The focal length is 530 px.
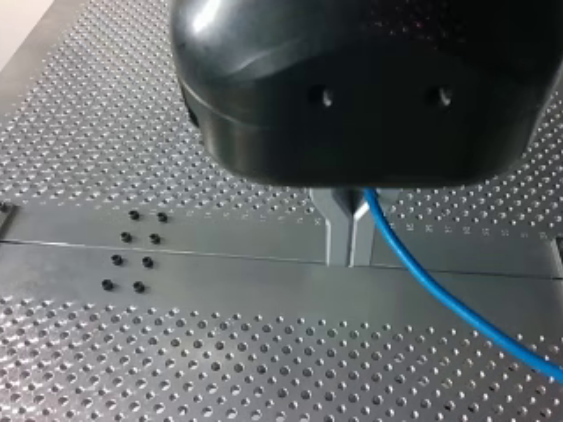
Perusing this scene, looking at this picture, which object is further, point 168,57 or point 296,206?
point 168,57

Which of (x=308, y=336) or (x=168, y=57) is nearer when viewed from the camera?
(x=308, y=336)

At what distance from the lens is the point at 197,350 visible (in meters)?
0.48

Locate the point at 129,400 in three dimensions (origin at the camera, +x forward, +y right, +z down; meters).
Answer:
(0.448, -0.126, 0.157)

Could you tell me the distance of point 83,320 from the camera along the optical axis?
19.69 inches

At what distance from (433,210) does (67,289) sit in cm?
38.4

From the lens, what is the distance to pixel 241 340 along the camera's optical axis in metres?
0.48

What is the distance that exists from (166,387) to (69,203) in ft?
0.82

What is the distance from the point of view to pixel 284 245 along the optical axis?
21.79 inches

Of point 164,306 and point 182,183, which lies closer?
point 164,306

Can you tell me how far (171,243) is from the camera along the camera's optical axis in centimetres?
55.9

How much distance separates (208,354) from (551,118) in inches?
20.72

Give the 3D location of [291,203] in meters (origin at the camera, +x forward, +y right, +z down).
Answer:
(0.594, 0.011, -0.009)

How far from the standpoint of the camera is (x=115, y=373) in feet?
1.52

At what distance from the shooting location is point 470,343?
47.5 cm

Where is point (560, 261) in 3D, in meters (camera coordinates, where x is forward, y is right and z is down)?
(0.529, 0.283, 0.051)

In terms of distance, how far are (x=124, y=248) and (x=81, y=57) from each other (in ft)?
1.21

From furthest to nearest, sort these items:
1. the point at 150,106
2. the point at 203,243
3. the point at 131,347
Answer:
the point at 150,106 > the point at 203,243 > the point at 131,347

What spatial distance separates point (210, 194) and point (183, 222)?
0.05 m

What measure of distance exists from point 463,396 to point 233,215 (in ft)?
0.96

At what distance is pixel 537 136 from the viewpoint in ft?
2.17

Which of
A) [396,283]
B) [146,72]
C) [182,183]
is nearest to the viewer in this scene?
[396,283]

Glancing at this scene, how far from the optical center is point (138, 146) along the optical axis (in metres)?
0.66
